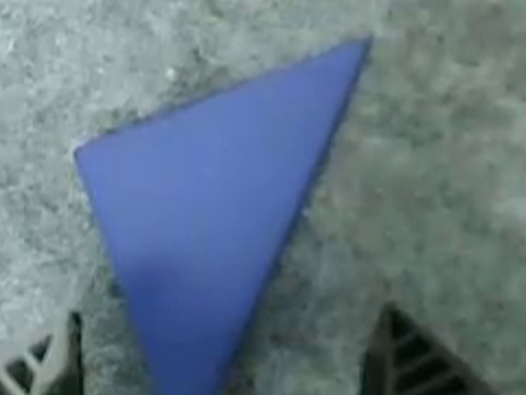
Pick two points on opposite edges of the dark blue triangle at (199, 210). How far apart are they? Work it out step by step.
Physical size ≈ 2.9 cm
Opposite edges: (76, 156), (286, 249)
Apparent size = sqrt((286 - 76)^2 + (249 - 156)^2) = 230 px
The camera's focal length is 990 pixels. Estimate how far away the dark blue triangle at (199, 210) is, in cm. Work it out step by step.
Depth = focal length * physical size / apparent size = 990 * 2.9 / 230 = 12.5 cm
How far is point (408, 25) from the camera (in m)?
0.136
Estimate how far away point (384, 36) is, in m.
0.136
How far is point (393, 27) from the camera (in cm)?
13.6
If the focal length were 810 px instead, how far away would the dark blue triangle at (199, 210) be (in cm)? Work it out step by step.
Depth = focal length * physical size / apparent size = 810 * 2.9 / 230 = 10.2 cm
